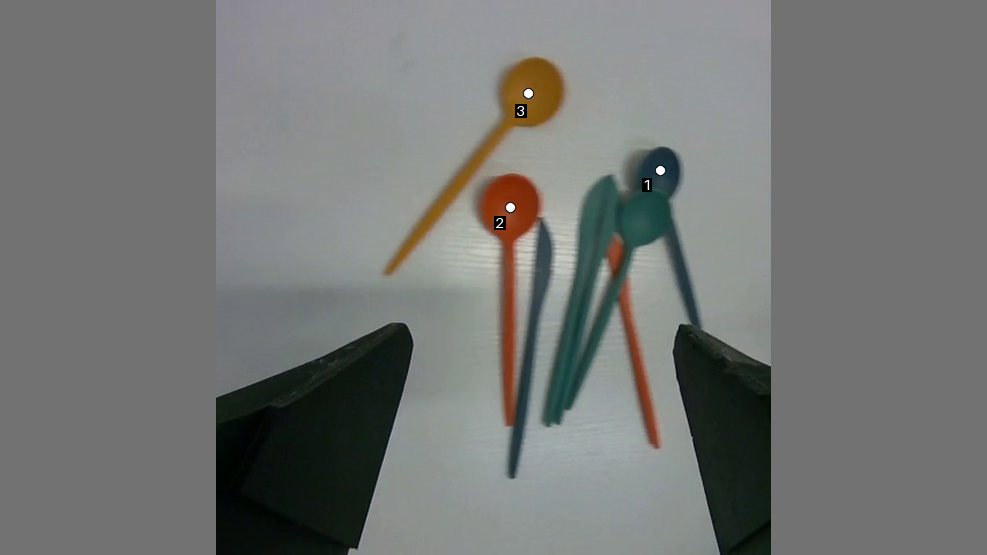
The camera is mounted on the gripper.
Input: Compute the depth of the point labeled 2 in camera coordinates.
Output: 11.9 in.
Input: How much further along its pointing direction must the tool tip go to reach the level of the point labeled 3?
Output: 8.3 in.
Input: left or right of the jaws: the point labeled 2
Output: Left.
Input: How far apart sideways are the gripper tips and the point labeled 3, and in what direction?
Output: Left 0.5 in.
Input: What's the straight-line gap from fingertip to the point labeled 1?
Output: 8.9 in.
